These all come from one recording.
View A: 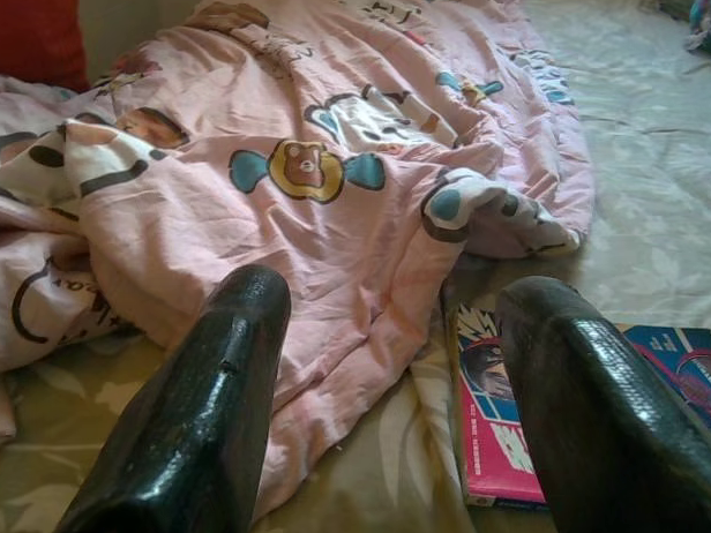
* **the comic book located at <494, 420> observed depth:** 324 mm.
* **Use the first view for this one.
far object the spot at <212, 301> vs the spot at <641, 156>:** The spot at <641, 156>.
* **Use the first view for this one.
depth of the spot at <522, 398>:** 91 mm.
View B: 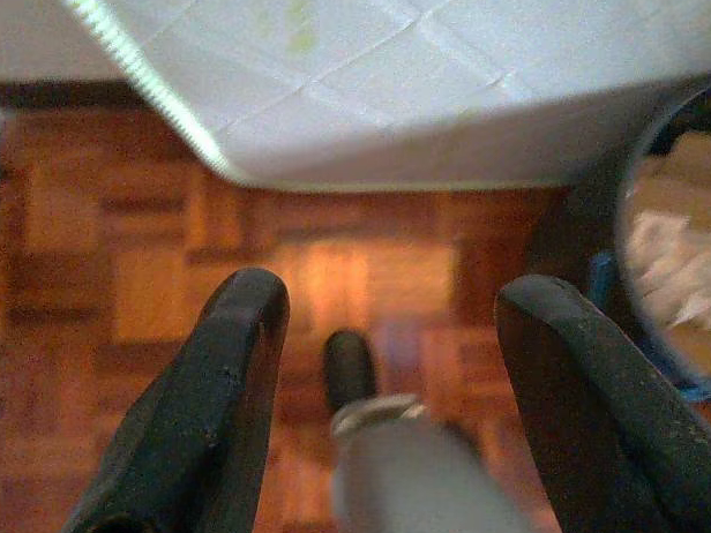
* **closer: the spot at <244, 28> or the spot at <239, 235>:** The spot at <244, 28>.
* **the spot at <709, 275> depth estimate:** 451 mm.
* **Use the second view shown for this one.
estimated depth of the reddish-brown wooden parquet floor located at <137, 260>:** 658 mm.
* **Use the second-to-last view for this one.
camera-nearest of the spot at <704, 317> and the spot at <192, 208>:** The spot at <192, 208>.
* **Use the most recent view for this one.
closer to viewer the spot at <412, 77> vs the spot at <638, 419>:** The spot at <638, 419>.
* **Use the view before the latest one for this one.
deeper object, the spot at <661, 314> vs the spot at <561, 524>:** The spot at <661, 314>.
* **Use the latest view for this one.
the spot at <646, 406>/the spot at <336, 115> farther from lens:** The spot at <336, 115>.
